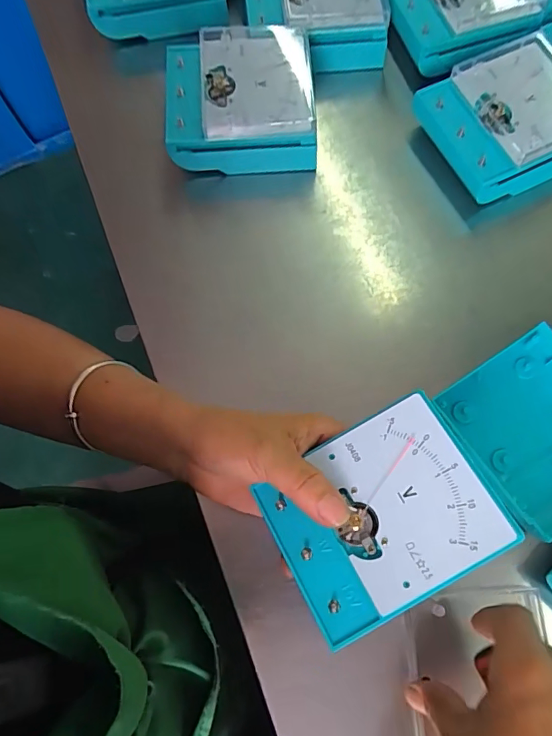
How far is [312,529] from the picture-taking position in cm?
24.8

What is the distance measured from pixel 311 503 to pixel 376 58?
0.40 meters

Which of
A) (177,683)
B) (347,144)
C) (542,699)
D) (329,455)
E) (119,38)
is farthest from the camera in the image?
(119,38)

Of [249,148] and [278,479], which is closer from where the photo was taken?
[278,479]

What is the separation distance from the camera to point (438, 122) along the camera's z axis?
0.39 metres

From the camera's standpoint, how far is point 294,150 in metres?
0.40

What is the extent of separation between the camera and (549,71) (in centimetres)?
38.9

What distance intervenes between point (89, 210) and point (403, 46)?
108.2 centimetres

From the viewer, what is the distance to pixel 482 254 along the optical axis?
391 millimetres

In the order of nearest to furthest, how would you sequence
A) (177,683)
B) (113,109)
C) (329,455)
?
1. (329,455)
2. (177,683)
3. (113,109)

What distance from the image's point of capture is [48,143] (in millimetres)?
1366

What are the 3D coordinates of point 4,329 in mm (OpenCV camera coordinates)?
(-183, -22, 350)

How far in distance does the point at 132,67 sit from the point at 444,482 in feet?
1.54

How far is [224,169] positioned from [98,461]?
1.467ft

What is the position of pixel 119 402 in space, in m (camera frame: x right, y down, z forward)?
(-0.095, 0.025, 0.305)

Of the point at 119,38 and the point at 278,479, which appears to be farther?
the point at 119,38

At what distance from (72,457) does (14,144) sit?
1.05 metres

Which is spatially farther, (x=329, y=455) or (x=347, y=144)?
(x=347, y=144)

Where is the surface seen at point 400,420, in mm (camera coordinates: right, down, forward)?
(70, 31, 260)

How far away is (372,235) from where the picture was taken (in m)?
0.38

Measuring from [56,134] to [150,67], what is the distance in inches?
39.74

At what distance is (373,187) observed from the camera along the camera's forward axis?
404 mm

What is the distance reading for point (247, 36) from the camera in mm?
419
